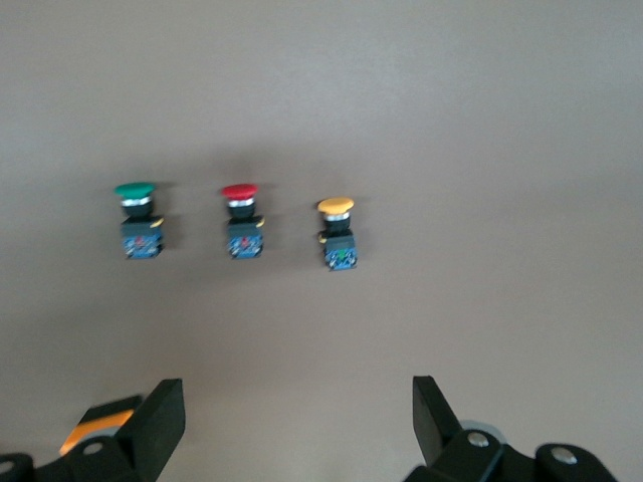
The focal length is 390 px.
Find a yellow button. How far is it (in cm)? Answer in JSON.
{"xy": [334, 206], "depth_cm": 42.5}
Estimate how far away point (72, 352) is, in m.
0.47
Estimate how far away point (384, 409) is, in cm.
54.0
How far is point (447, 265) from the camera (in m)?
0.48
